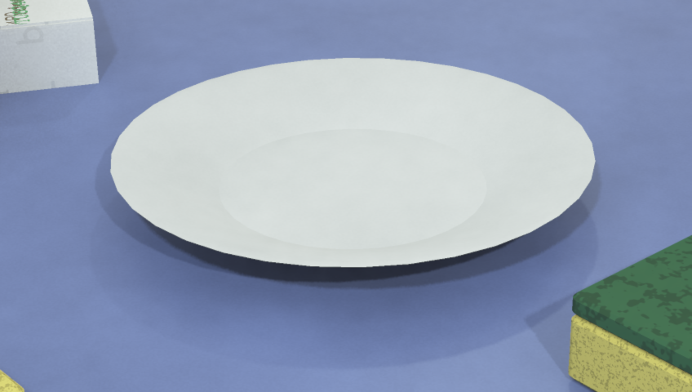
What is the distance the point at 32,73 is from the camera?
0.62 m

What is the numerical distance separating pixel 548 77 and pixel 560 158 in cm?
10.6

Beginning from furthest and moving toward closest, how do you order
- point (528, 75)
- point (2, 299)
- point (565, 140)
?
1. point (528, 75)
2. point (565, 140)
3. point (2, 299)

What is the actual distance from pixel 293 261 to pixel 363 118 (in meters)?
0.13

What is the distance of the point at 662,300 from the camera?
0.42 m

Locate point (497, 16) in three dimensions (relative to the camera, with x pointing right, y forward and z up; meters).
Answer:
(0.067, 0.692, 0.079)

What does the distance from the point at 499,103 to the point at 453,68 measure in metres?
0.03

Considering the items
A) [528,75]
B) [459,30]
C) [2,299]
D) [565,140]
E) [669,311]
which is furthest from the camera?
[459,30]

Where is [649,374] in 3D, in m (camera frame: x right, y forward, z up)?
(0.079, 0.411, -0.047)

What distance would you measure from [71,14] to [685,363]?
1.040ft

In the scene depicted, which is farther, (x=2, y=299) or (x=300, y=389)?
(x=2, y=299)

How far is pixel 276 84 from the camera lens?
1.936ft

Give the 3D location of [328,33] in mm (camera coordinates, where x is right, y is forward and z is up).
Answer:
(-8, 676, 70)

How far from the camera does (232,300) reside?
0.48m

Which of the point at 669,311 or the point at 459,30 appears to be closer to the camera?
the point at 669,311

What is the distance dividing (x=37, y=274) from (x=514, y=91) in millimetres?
189

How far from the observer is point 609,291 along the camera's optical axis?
42.6 centimetres

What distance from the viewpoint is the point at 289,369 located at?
444mm

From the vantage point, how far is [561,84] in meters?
0.62

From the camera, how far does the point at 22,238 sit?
0.52 metres

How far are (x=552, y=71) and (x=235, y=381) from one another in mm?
250

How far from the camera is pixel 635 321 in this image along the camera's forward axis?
412mm

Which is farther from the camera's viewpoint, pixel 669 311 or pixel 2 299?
pixel 2 299
